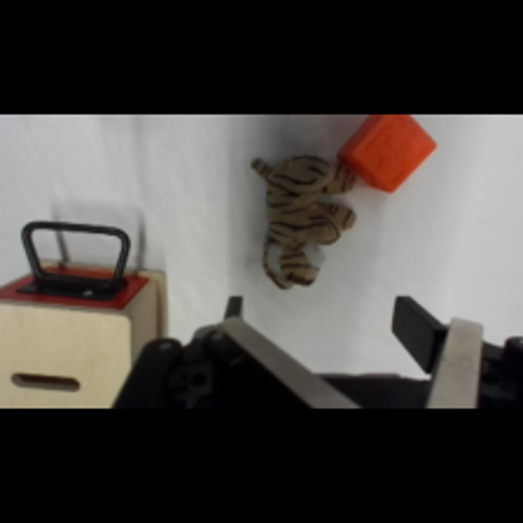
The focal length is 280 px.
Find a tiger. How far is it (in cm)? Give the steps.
Pixel: (300, 218)
Edge pixels: (303, 157), (315, 275)
Apparent span = sqrt((315 - 303)^2 + (275 - 157)^2) = 119 px
Real span ≈ 11.2 cm
Depth = focal length * real span / apparent span = 280 * 11.2 / 119 = 26.4 cm
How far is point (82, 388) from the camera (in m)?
0.266
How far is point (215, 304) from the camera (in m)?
0.347
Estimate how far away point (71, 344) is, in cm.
25.1
